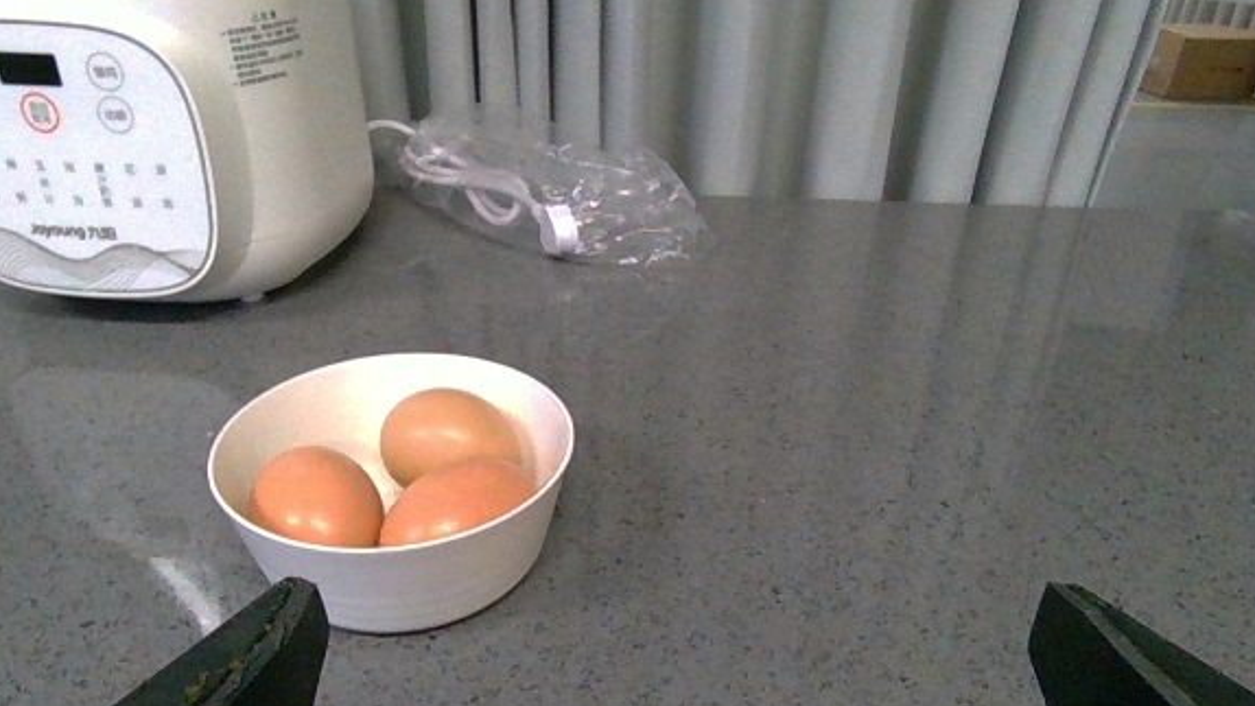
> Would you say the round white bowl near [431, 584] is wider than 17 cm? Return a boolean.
False
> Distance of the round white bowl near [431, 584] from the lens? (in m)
0.257 m or so.
